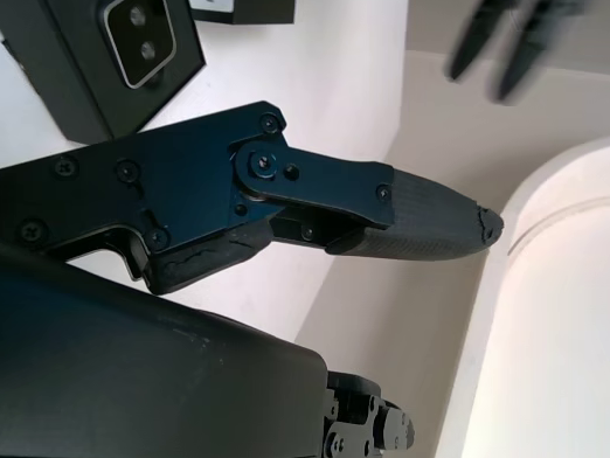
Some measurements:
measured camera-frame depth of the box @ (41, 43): 193 millimeters
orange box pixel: not in this picture
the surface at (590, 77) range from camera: 1518 millimeters
